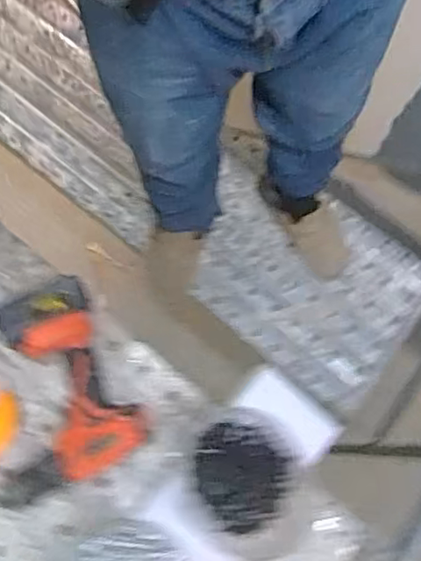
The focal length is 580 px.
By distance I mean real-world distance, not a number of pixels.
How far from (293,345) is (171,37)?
2.726 ft

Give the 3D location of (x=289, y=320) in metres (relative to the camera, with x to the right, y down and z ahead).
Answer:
(0.170, 0.082, 1.288)

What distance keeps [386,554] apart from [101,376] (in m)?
0.424

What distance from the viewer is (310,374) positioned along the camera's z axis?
125.4 cm

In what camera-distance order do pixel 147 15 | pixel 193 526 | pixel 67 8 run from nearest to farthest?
pixel 147 15, pixel 193 526, pixel 67 8

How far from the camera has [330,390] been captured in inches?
48.77

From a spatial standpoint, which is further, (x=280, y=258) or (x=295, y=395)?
(x=280, y=258)

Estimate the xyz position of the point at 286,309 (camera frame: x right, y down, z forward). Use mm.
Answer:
(163, 60, 1288)

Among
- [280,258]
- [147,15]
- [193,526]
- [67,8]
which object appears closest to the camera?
[147,15]

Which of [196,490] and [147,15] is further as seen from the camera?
[196,490]

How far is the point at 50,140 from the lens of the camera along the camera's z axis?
4.427 feet

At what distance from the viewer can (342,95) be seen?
77.9 centimetres

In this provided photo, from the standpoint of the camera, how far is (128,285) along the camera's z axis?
2665 millimetres

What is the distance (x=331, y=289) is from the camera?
1.297 m

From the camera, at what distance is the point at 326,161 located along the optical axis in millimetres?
1047

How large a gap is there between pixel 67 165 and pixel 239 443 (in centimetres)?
82.9

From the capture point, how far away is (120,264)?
8.789 feet

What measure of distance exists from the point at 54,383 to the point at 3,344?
3.45 inches

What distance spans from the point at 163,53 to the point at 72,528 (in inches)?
22.98

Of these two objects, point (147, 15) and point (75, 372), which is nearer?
point (147, 15)

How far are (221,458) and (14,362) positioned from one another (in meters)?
0.301

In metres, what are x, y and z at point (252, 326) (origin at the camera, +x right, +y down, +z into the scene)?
(0.088, 0.095, 1.270)

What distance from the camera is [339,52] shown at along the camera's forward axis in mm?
683
